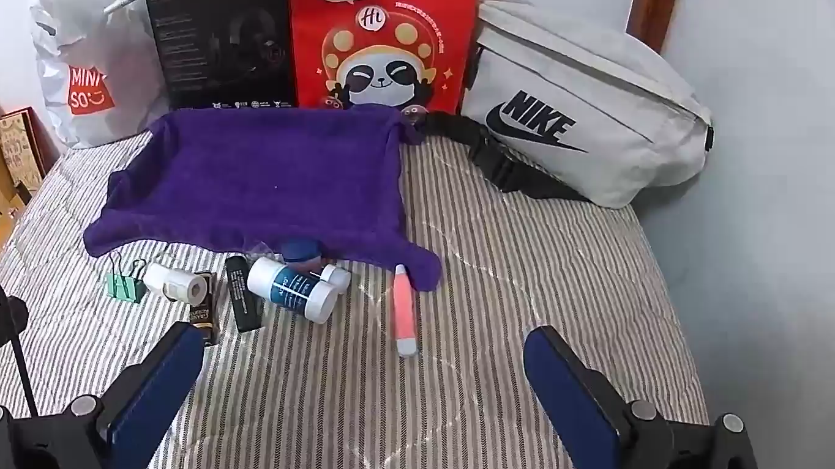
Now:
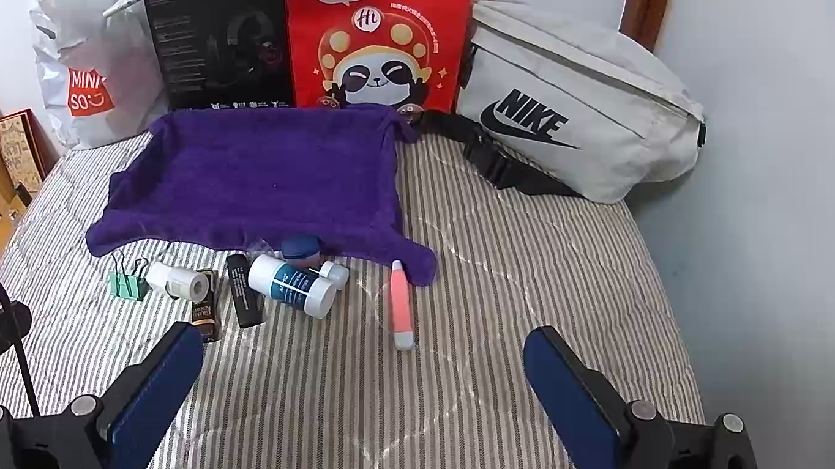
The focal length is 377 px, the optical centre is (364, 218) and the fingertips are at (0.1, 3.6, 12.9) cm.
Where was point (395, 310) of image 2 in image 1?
[398, 316]
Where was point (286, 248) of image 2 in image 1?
[287, 251]
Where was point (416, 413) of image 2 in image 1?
[418, 422]
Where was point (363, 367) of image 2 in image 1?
[365, 374]
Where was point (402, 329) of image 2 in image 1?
[405, 335]
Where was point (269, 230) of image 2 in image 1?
[269, 232]
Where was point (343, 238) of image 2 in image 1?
[345, 241]
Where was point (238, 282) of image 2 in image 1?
[237, 285]
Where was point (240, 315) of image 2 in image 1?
[239, 319]
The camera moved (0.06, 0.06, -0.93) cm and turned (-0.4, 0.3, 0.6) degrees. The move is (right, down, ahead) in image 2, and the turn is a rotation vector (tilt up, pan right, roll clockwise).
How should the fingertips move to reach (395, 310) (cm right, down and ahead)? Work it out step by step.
Same point in image 1: (398, 316)
Lens distortion: small
Corrected for the turn = (398, 316) rotated by (0.4, -0.3, -0.6) degrees = (397, 313)
Shift in y = 313 - 310 = 3 px, too small to triangulate
Depth by eye ≈ 32.6 cm
Right of the camera ≈ 2.8 cm
Down from the camera ≈ 8.1 cm
Offset = (right, down, depth) - fingertips = (2.8, 8.1, 32.6) - (0.1, 3.6, 12.9) = (2.7, 4.5, 19.7) cm
Between the fingers? no
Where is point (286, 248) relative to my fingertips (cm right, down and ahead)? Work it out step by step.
Same point in image 1: (287, 251)
Lens distortion: small
Corrected for the turn = (287, 251) rotated by (0.4, -0.3, -0.6) degrees = (285, 249)
Shift in x = 285 - 286 = -1 px, too small to triangulate
Depth by eye ≈ 34.6 cm
Right of the camera = (x - centre x) * depth / focal length = (286 - 364) * 34.6 / 377 = -7.2 cm
Down from the camera = (y - centre y) * depth / focal length = (248 - 218) * 34.6 / 377 = 2.8 cm
Offset = (right, down, depth) - fingertips = (-7.2, 2.8, 34.6) - (0.1, 3.6, 12.9) = (-7.3, -0.8, 21.7) cm
Between the fingers? no
